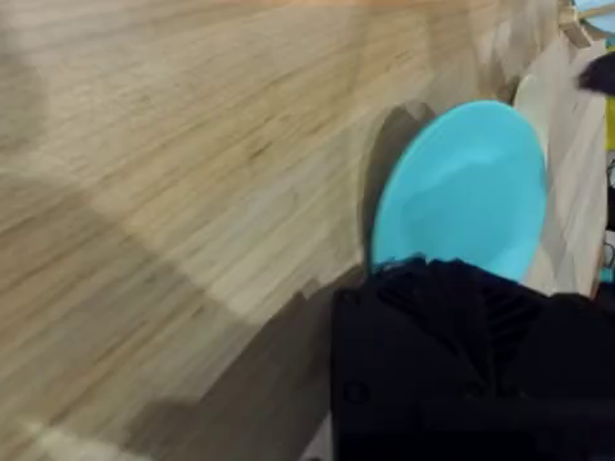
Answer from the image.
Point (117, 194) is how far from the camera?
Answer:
0.106 m
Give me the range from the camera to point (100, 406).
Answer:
0.104 m
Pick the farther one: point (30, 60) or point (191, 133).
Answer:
point (191, 133)
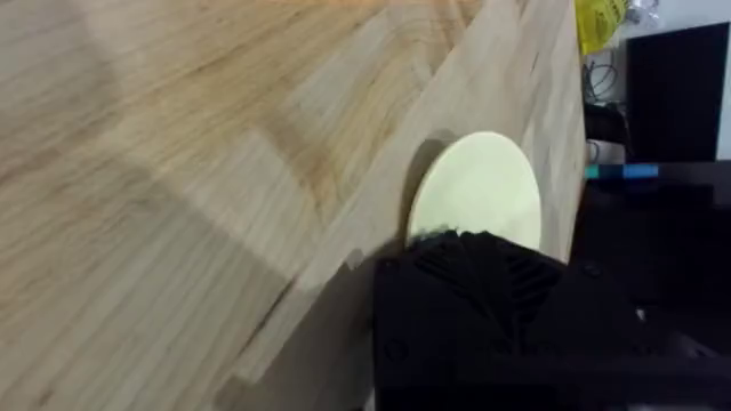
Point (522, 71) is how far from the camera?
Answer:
0.383 m
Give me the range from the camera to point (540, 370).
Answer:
0.107 m
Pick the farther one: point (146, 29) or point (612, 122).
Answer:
point (612, 122)
